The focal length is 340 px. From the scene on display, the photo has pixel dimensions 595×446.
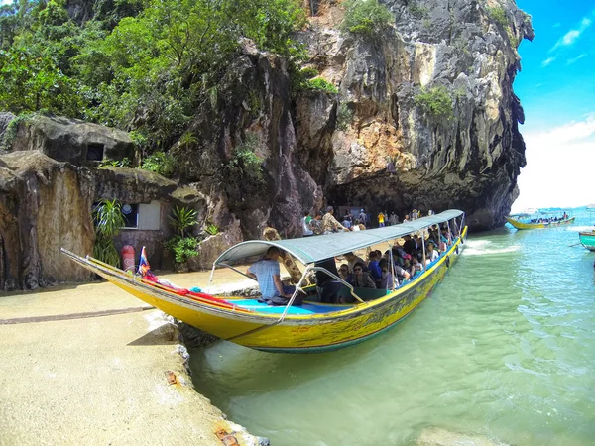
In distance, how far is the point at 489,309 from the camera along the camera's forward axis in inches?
327

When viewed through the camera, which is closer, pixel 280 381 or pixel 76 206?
pixel 280 381

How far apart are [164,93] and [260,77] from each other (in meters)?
3.60

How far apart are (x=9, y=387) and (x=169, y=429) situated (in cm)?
176

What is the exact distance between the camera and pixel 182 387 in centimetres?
353

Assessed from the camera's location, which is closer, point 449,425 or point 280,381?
point 449,425

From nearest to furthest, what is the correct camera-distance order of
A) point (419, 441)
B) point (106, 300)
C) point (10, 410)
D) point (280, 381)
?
point (10, 410)
point (419, 441)
point (280, 381)
point (106, 300)

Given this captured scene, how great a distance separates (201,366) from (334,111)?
586 inches

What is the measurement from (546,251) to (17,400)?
73.6ft

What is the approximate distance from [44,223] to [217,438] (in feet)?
23.2

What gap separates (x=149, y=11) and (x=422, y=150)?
57.5 feet

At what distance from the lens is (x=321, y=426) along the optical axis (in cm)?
395

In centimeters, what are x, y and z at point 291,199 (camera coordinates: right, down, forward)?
(-27, -97, 1430)

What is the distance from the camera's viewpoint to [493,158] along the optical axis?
28.2 meters

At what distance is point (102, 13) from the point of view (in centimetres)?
2284

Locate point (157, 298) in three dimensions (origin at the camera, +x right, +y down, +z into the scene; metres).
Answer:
(-1.70, 0.92, 4.19)

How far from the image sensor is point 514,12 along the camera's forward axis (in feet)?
109

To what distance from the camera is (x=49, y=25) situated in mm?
22125

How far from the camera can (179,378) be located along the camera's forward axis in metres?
3.69

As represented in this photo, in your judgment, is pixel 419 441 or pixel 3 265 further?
pixel 3 265

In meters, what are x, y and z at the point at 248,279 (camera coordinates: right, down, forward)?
(-1.18, 1.37, 8.29)

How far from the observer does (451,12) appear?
2636 cm

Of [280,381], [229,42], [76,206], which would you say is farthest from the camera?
[229,42]
